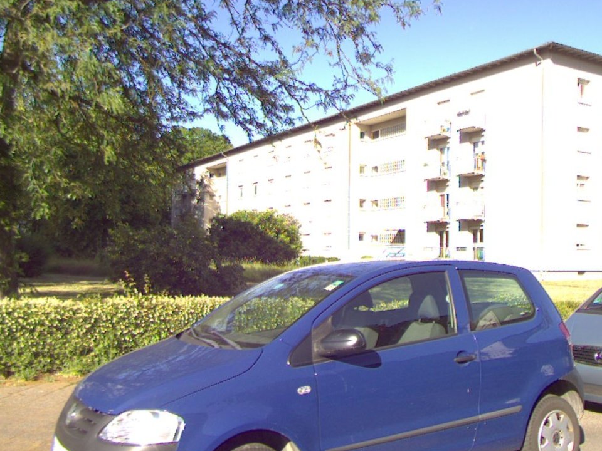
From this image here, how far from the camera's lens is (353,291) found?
377 cm

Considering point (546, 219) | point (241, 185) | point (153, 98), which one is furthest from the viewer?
point (241, 185)

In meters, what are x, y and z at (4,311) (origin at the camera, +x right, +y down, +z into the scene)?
(-3.34, 0.93, 6.86)

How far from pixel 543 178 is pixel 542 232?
290cm

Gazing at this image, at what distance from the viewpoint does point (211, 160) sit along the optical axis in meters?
75.8

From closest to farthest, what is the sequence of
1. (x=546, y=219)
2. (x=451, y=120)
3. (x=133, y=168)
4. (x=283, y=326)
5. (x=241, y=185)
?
(x=283, y=326) < (x=133, y=168) < (x=546, y=219) < (x=451, y=120) < (x=241, y=185)

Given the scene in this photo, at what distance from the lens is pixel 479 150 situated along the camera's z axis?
38.6m

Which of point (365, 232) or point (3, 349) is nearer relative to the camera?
point (3, 349)

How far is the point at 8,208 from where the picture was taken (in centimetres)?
1019

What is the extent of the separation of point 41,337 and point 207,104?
847 centimetres

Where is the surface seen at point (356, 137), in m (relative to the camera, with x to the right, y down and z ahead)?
(4.56, -6.99, 51.24)

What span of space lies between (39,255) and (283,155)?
35.8 m

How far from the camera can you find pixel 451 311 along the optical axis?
412cm

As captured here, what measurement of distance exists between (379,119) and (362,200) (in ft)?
21.3

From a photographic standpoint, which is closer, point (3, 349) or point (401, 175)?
point (3, 349)

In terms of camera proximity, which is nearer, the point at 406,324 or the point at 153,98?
the point at 406,324

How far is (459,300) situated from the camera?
4.16 metres

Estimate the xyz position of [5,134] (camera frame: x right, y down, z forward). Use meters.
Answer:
(-4.04, -1.20, 8.44)

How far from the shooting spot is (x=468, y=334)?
4.07 meters

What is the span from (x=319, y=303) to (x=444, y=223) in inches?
1552

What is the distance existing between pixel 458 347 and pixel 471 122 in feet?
120

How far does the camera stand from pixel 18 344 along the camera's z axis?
6943 mm

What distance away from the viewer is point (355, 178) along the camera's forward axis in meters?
51.1
